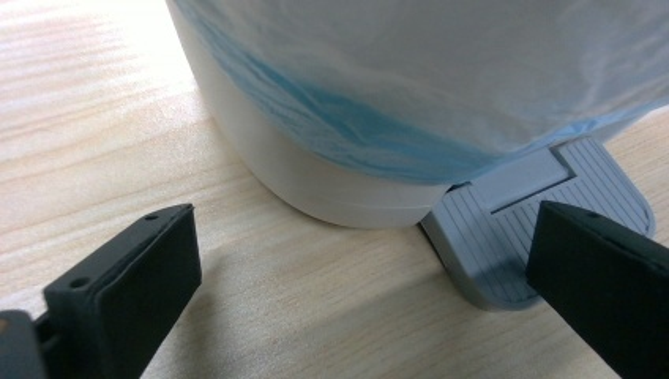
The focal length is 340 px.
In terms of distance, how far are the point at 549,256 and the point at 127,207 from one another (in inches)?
4.82

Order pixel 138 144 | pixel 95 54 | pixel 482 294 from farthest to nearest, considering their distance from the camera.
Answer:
pixel 95 54 → pixel 138 144 → pixel 482 294

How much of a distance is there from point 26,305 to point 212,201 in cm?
5.5

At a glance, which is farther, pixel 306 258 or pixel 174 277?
pixel 306 258

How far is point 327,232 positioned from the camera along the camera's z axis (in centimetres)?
11.3

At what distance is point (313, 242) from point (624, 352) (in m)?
0.078

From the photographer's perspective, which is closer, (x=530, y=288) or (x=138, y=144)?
(x=530, y=288)

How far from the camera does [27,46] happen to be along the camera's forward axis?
14.1 centimetres

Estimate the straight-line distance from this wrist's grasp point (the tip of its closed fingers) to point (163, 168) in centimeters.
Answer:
7.1

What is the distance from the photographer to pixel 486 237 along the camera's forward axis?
0.096 metres

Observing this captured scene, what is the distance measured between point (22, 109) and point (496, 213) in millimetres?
167

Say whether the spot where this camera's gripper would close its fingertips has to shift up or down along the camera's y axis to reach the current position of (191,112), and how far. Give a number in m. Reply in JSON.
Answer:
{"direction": "up", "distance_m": 0.037}

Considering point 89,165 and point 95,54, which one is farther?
point 95,54

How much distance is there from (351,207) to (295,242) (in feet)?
0.106

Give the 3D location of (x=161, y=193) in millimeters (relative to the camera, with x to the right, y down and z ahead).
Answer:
(-58, 1, 114)

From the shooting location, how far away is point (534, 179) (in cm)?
10.3

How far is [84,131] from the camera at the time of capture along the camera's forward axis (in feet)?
0.402

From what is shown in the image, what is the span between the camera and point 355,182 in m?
0.075

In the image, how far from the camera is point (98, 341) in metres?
0.052

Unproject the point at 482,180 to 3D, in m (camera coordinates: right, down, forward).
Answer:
(0.043, -0.003, 0.100)

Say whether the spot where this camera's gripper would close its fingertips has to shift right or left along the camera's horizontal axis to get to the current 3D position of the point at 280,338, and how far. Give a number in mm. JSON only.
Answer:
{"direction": "left", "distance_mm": 25}

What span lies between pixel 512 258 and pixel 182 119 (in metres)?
0.122

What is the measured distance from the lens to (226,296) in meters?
0.100

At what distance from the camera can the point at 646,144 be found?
0.149 m

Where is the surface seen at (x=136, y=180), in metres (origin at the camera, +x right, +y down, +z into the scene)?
(-0.067, -0.003, 0.115)

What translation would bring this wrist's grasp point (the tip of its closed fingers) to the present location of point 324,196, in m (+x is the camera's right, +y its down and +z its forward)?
(-0.012, -0.006, -0.029)

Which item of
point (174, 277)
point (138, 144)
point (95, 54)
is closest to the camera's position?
point (174, 277)
